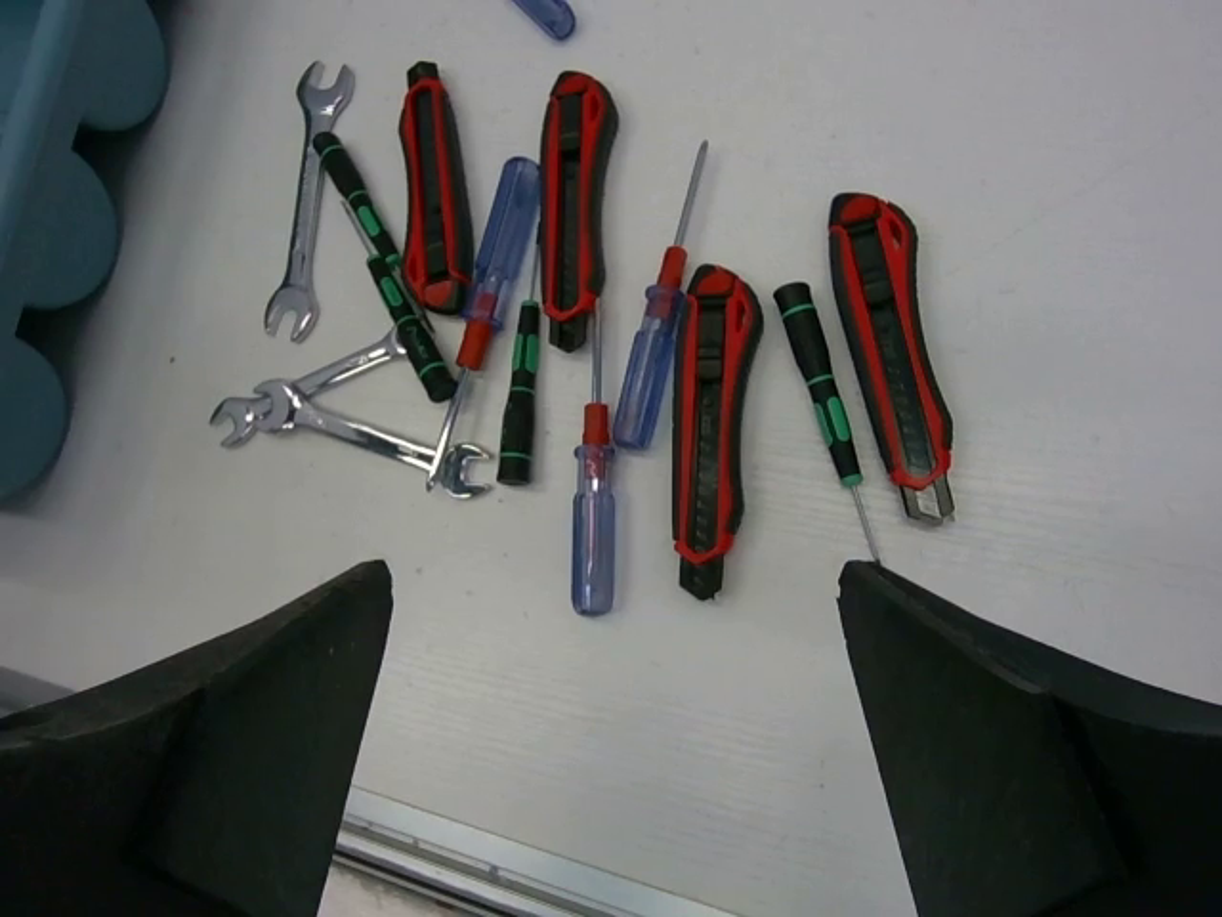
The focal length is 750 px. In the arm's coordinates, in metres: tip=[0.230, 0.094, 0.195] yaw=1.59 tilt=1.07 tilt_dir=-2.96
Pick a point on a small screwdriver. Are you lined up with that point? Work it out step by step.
Small screwdriver: at (592, 501)
Where the gripper would land, going straight down: (742, 603)
Gap right in the picture ≈ -0.068 m
Gap up in the picture ≈ 0.048 m
Picture right, in the arm's axes = (cos(yaw), sin(yaw)) = (cos(1.59), sin(1.59)) = (-0.019, 1.000)
Picture up, in the arm's axes = (-sin(yaw), cos(yaw)) = (-1.000, -0.019)
Move = gap right × picture right + gap up × picture up = -0.068 × (-0.019, 1.000) + 0.048 × (-1.000, -0.019) = (-0.047, -0.069) m
New position = tip + move = (0.230, 0.094) + (-0.047, -0.069) = (0.183, 0.025) m
Distance to move = √((-0.047)² + (-0.069)²) = 0.083 m
Lined up (within 0.02 m)? 0.083 ≥ 0.02, so no
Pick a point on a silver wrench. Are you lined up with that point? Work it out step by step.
Silver wrench: at (294, 300)
Where the gripper would land, going straight down: (742, 603)
Gap right in the picture ≈ -0.254 m
Gap up in the picture ≈ 0.178 m
Picture right, in the arm's axes = (cos(yaw), sin(yaw)) = (cos(1.59), sin(1.59)) = (-0.019, 1.000)
Picture up, in the arm's axes = (-sin(yaw), cos(yaw)) = (-1.000, -0.019)
Move = gap right × picture right + gap up × picture up = -0.254 × (-0.019, 1.000) + 0.178 × (-1.000, -0.019) = (-0.173, -0.257) m
New position = tip + move = (0.230, 0.094) + (-0.173, -0.257) = (0.057, -0.163) m
Distance to move = √((-0.173)² + (-0.257)²) = 0.310 m
Lined up (within 0.02 m)? 0.310 ≥ 0.02, so no
